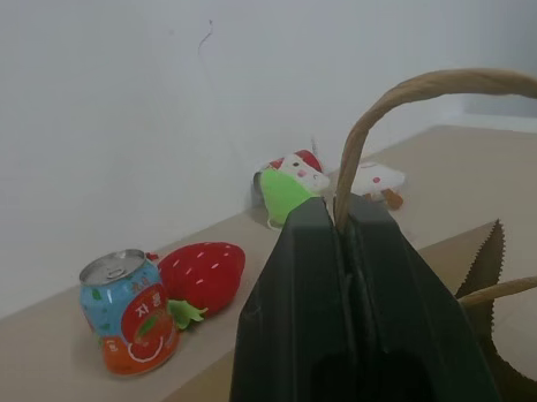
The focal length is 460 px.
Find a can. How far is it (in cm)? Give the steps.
Position in the image: (123, 300)
Endpoints: (107, 254), (148, 369)
Span in pixels = sqrt((148 - 107)**2 + (369 - 254)**2) = 122 px
Actual span ~ 10.2 cm
Distance = focal length * actual span / span in pixels = 460 * 10.2 / 122 = 38.5 cm
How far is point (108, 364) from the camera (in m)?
0.365
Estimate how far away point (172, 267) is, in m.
0.422
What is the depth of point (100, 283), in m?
0.355
